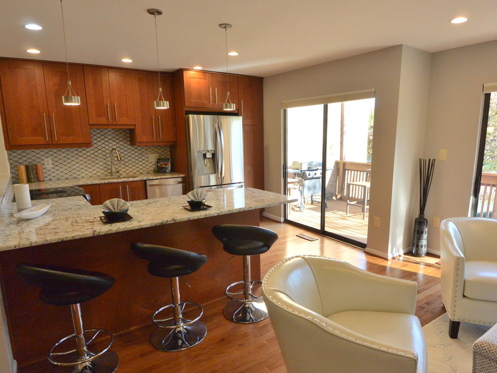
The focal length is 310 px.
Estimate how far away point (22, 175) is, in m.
3.949
